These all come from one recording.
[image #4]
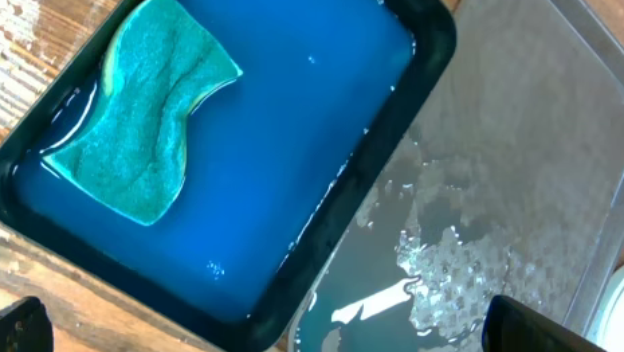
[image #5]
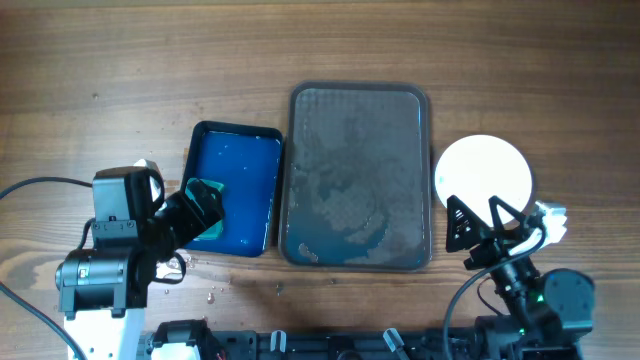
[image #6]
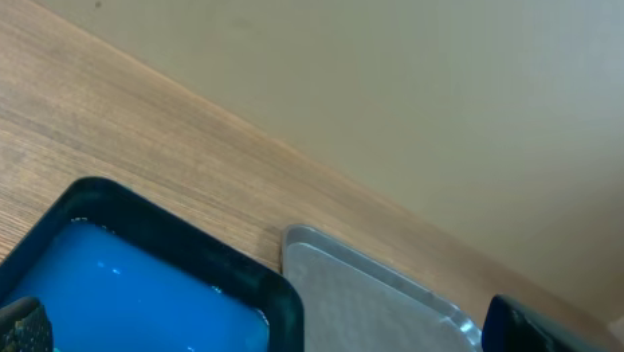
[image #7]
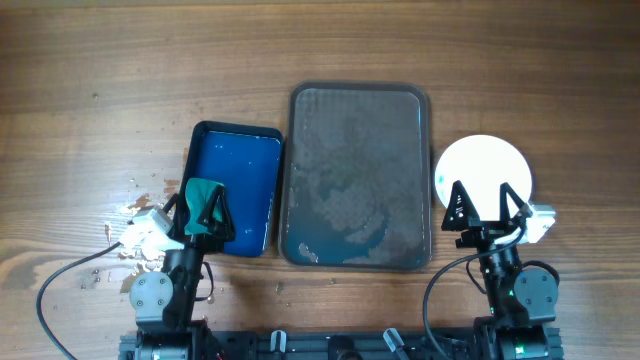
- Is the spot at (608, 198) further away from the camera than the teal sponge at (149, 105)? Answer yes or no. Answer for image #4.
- yes
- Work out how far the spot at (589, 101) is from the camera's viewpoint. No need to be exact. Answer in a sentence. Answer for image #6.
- The camera is 68 centimetres from the spot at (589, 101).
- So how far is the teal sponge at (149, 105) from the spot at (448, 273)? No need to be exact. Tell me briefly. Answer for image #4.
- Straight line: 28 centimetres.
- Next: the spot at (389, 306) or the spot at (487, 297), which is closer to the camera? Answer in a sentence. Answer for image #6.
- The spot at (389, 306) is closer.
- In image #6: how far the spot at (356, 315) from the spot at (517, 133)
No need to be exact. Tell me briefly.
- roughly 43 centimetres
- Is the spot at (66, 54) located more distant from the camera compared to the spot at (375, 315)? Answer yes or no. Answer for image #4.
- no
